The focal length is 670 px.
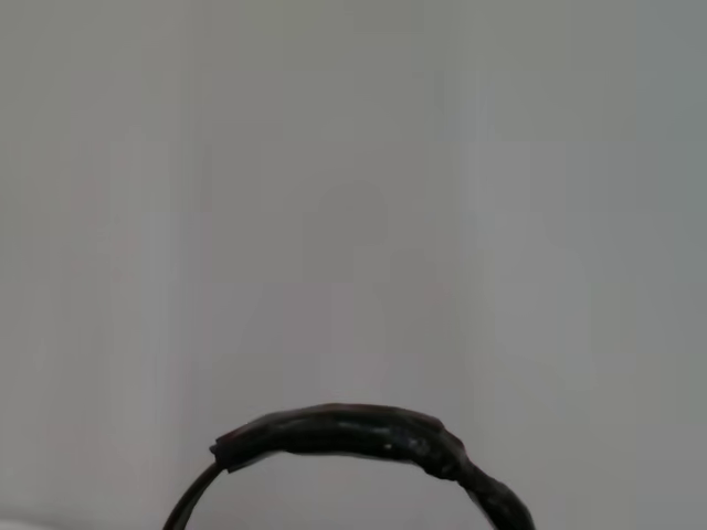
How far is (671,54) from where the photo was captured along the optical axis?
38.7 centimetres

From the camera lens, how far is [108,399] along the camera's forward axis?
0.598m

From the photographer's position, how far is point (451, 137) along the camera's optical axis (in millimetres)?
448

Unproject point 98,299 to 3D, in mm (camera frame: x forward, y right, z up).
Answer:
(594, -231, -29)

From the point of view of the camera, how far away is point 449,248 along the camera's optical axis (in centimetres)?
45.6

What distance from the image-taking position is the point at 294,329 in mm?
514

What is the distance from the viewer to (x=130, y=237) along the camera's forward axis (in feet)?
1.879

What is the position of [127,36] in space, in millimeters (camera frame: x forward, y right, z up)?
(558, -193, 190)

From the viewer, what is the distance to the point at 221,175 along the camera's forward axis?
53.1 cm

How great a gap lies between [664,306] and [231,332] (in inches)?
12.47

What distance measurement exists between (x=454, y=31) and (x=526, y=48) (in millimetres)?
52

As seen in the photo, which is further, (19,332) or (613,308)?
(19,332)

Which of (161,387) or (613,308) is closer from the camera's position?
(613,308)

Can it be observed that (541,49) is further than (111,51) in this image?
No

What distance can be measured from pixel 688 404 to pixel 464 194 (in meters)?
0.187

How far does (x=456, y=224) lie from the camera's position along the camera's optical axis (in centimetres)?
45.2

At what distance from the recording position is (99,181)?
1.909 ft

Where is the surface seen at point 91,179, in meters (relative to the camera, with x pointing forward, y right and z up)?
(0.586, -0.235, 0.076)

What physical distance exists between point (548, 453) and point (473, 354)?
79mm

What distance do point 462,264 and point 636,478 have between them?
0.172 meters

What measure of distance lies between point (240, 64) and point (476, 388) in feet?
0.984
